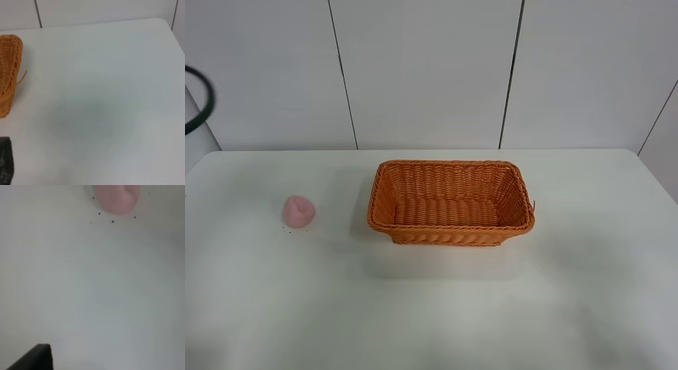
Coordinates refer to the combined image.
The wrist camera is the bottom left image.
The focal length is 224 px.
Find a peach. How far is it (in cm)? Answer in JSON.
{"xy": [116, 199], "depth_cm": 38.3}
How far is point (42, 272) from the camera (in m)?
0.392
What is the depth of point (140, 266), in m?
0.396
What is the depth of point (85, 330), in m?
0.381
